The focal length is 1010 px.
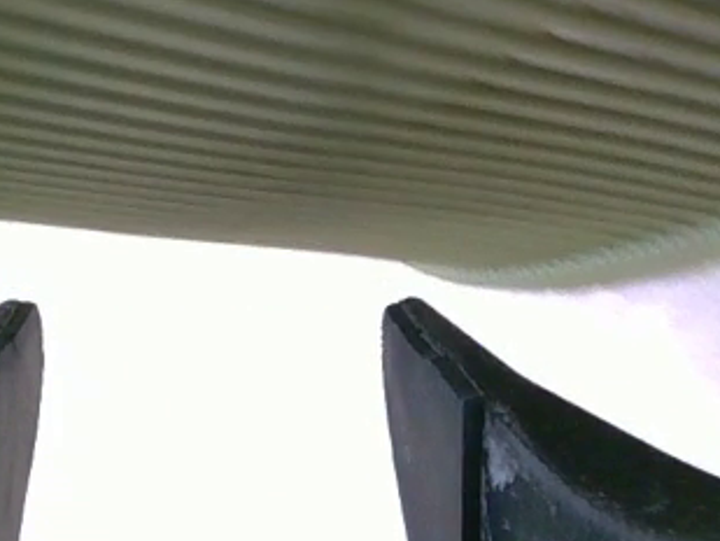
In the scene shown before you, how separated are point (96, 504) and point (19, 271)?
12.7 cm

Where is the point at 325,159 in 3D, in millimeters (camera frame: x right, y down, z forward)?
(-6, -17, 156)

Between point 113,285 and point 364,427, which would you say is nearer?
point 364,427

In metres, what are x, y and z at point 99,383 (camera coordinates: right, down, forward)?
(-0.107, 0.046, 0.406)

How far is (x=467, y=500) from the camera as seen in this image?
102 mm

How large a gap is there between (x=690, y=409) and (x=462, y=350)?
106 millimetres

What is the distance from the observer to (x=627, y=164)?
0.566 feet

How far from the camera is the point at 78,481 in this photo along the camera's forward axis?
16.60 inches

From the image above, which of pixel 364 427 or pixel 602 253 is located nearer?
pixel 602 253

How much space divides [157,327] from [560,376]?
7.12 inches

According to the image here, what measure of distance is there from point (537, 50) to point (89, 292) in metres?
0.314

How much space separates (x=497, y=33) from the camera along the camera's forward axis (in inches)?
5.09

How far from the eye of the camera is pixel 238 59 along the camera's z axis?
12.6cm

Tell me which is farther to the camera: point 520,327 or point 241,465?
point 241,465

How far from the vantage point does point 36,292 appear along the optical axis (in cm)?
45.5

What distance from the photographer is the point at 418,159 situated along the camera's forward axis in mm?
160

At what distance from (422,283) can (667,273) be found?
0.070 metres

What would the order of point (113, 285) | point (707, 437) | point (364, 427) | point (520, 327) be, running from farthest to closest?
point (113, 285)
point (364, 427)
point (520, 327)
point (707, 437)

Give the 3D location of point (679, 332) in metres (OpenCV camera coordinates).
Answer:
(0.062, 0.012, 0.211)

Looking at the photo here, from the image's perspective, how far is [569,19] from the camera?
129 millimetres

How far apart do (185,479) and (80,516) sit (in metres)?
0.091

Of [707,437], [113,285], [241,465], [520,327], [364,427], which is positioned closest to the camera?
[707,437]

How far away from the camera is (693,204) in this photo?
191mm
